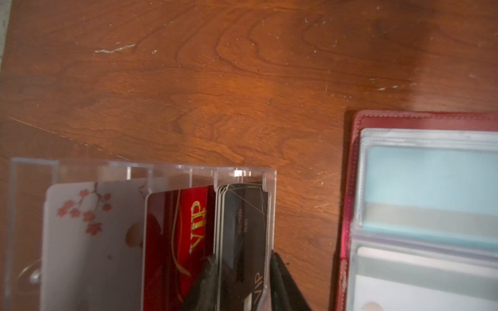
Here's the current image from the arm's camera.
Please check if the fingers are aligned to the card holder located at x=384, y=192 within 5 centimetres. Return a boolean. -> false
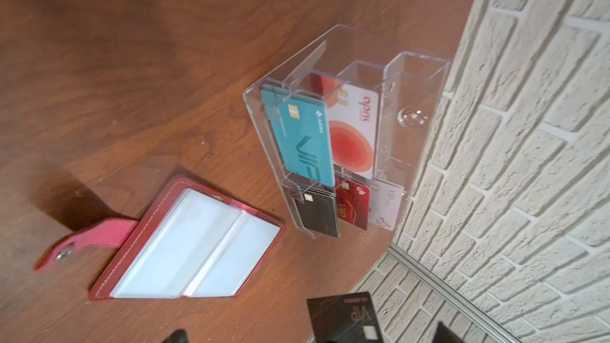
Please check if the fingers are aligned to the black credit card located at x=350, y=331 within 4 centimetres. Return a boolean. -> false
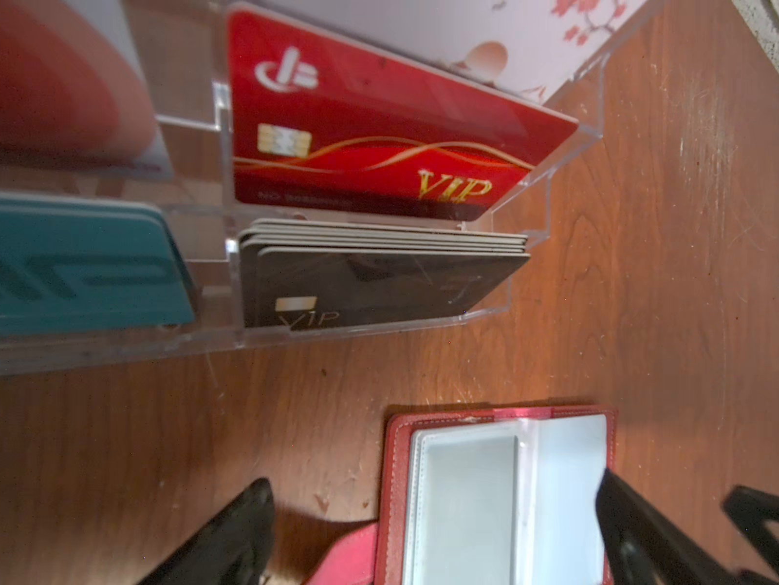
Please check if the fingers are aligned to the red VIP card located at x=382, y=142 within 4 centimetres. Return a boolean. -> false
